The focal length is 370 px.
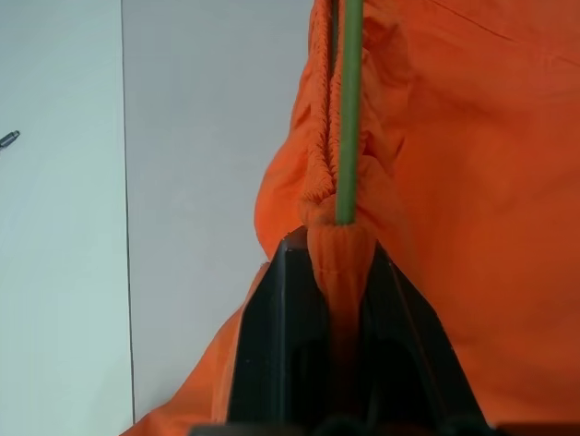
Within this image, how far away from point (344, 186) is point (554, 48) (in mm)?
217

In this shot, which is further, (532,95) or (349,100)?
(532,95)

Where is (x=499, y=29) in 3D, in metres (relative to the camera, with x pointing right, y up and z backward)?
(0.126, 0.113, -0.216)

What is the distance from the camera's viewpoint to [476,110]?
0.211 metres

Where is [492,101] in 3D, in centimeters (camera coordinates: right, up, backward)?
(11.8, 6.8, -20.9)

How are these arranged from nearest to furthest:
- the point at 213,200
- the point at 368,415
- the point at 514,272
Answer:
the point at 368,415
the point at 514,272
the point at 213,200

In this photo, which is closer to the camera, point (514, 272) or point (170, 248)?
point (514, 272)

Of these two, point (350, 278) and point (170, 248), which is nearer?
point (350, 278)

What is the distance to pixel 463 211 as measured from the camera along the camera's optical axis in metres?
0.198

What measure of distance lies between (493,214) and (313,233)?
164 mm

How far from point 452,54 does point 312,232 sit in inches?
8.20

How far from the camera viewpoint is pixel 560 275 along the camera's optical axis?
17.2 centimetres

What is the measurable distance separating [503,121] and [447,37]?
64 mm

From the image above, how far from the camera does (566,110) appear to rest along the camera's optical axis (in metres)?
0.197

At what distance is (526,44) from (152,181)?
30.4 centimetres

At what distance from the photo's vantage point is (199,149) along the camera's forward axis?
33.0 cm

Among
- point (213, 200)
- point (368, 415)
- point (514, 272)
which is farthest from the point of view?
point (213, 200)

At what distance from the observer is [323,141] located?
80mm

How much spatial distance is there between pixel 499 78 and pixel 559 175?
0.067m

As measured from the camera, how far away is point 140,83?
39.8 centimetres

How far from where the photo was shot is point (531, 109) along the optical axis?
0.664ft

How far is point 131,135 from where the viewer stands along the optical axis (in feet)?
1.232

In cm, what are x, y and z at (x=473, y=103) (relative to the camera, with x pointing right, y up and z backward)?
(10.8, 6.7, -21.2)
